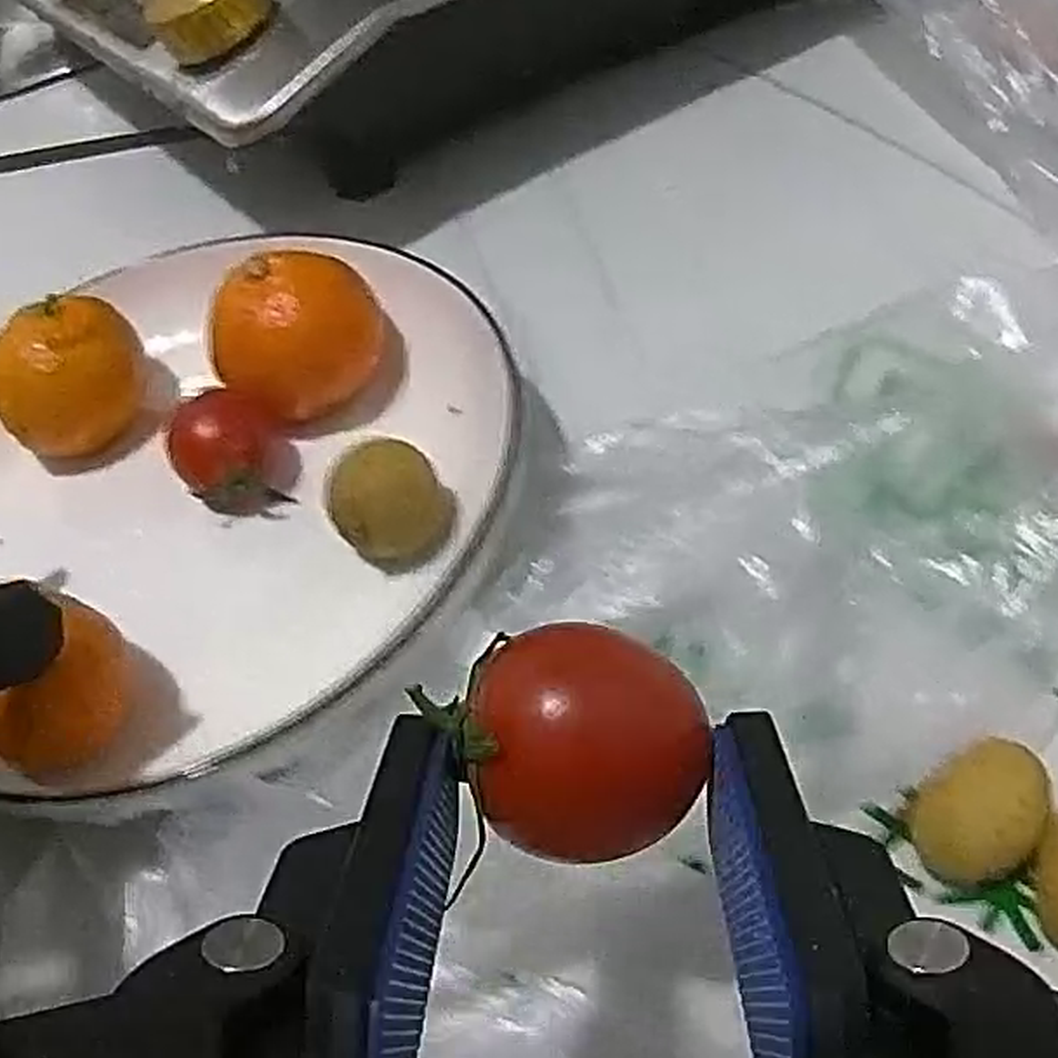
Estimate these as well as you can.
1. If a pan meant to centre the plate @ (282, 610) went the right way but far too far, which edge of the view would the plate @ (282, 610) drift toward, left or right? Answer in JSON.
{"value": "right"}
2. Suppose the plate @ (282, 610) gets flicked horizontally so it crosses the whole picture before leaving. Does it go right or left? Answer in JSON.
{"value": "right"}
